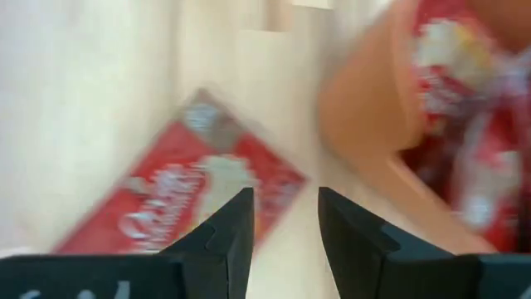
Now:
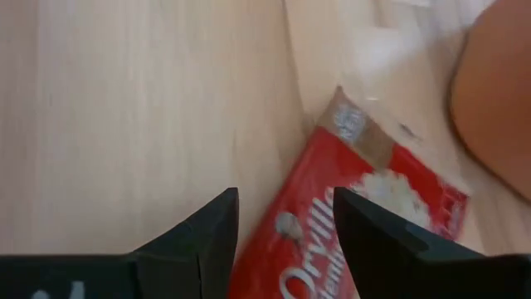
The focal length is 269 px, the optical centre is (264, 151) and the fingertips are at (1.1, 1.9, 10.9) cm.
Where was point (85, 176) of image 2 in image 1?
out of view
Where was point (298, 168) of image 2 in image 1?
[152, 148]
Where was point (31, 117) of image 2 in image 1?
out of view
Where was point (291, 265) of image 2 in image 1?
[133, 211]
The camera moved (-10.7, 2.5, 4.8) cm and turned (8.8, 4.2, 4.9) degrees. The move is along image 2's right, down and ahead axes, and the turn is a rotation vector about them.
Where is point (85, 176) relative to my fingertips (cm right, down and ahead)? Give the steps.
Same point in image 1: out of view, so can't triangulate
Depth by eye ≈ 10.1 cm
Right of the camera = (x - centre x) * depth / focal length = (85 - 264) * 10.1 / 269 = -6.7 cm
Down from the camera = (y - centre y) * depth / focal length = (176 - 151) * 10.1 / 269 = 0.9 cm
From the fingertips = (right, down, depth) - fingertips = (-6.7, 0.9, 10.1) - (1.1, 1.9, 10.9) = (-7.8, -1.0, -0.8) cm
Would the fingertips close on that exact spot? no
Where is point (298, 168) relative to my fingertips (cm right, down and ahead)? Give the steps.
Same point in image 1: (152, 148)
Lens distortion: small
Without the rotation = (152, 148) rotated by (-8.8, -4.2, -4.9) degrees = (128, 201)
Parallax in x = 128 - 298 = -170 px
Pixels from centre = 128 - 264 = -136 px
Depth = (focal length * move right - pixels from centre * move ahead) / parallax = (269 * (-10.7) - (-136) * 4.8) / (-170) = (-2878.3 - (-652.8)) / (-170) = -2225.5 / (-170) = 13.1 cm
Right of the camera = (x - centre x) * depth / focal length = (298 - 264) * 13.1 / 269 = 1.7 cm
Down from the camera = (y - centre y) * depth / focal length = (168 - 151) * 13.1 / 269 = 0.8 cm
From the fingertips = (right, down, depth) - fingertips = (1.7, 0.8, 13.1) - (1.1, 1.9, 10.9) = (0.6, -1.1, 2.2) cm
Would the fingertips close on that exact spot? no
